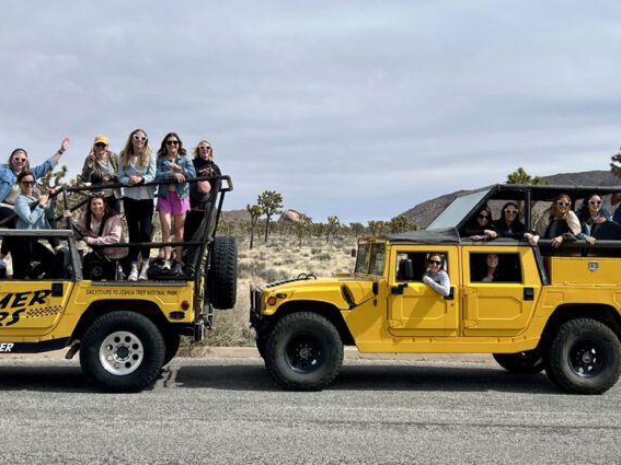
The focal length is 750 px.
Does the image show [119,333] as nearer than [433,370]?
Yes

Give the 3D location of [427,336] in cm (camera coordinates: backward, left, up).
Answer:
(-819, -128, -114)

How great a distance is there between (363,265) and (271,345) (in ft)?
6.19

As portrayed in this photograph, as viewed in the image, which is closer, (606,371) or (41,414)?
(41,414)

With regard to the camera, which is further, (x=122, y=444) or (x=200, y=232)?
(x=200, y=232)

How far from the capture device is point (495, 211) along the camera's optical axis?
9175mm

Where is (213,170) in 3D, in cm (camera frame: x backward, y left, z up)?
(-883, 115, 74)

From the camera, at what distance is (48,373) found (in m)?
9.08

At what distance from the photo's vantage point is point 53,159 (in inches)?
344

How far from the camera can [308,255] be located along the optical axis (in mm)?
48063

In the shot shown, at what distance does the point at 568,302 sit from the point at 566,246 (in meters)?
0.63

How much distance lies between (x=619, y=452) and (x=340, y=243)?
65.1m

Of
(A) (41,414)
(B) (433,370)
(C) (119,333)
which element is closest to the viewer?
(A) (41,414)

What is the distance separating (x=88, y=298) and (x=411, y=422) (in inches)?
142

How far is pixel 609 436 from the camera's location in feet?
20.4

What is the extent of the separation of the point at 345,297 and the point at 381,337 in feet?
1.96

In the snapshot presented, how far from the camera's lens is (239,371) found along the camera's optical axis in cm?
932

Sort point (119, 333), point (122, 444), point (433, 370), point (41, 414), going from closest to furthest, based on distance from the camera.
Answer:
point (122, 444), point (41, 414), point (119, 333), point (433, 370)

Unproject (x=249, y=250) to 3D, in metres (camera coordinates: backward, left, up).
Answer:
(-53.19, 4.36, -1.25)

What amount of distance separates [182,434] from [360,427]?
150 centimetres

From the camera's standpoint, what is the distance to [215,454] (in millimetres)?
5385

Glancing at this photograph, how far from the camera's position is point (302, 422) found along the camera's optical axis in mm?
6445

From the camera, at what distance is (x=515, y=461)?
5387mm
